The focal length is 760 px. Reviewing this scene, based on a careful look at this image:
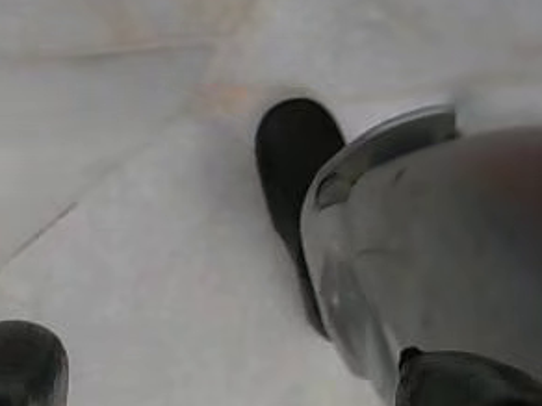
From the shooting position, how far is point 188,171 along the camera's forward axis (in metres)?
0.62

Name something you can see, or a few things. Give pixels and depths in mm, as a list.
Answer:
- marble floor (30, 162): 610 mm

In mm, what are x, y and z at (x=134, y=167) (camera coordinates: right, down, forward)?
(-112, -29, 613)

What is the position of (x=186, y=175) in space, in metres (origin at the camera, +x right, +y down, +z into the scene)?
(-0.069, -0.022, 0.616)

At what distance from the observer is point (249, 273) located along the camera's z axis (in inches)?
24.50

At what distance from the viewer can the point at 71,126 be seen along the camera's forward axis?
1.998ft

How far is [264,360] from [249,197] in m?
0.14

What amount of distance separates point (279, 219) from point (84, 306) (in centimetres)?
17.8

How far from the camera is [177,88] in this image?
2.004 feet

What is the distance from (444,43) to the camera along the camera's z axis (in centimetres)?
62.1

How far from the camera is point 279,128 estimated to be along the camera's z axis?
612 mm

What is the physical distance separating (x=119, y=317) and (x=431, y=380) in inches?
21.74

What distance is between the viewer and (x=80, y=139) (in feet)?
2.00

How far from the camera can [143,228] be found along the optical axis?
2.024ft

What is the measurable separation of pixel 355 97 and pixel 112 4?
0.668 ft
